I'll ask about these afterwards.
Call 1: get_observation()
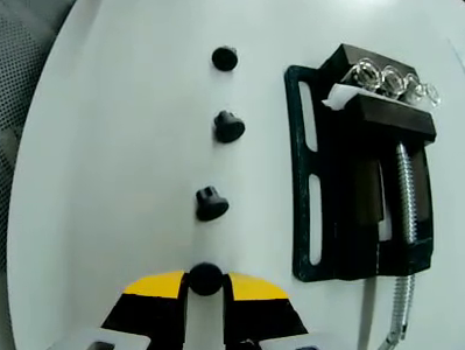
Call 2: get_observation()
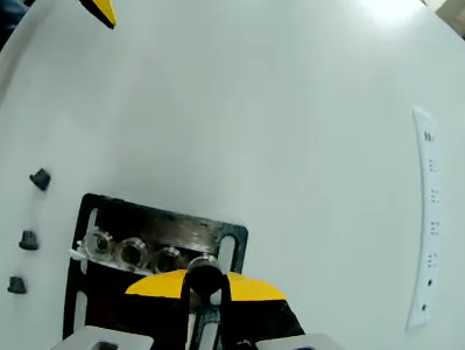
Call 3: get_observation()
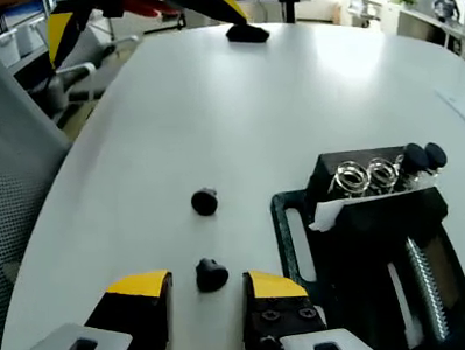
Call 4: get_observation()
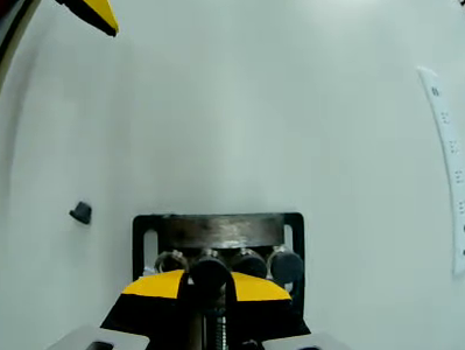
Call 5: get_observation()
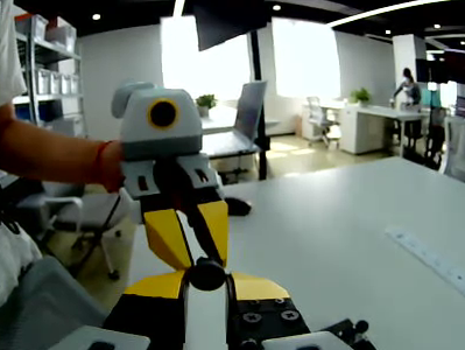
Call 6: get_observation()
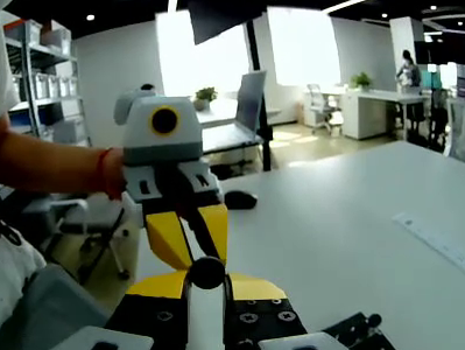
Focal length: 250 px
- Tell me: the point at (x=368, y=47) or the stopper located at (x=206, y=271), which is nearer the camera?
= stopper located at (x=206, y=271)
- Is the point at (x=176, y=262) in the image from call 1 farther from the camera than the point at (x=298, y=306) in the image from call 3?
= Yes.
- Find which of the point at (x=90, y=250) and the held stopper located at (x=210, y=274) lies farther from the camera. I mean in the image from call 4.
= point at (x=90, y=250)
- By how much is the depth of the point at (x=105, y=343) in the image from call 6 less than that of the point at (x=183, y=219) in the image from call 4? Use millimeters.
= 104
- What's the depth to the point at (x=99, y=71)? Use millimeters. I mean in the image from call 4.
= 212
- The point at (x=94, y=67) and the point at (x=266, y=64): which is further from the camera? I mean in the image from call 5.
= point at (x=266, y=64)
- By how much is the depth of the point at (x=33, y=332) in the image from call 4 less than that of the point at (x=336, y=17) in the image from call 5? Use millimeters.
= 4367
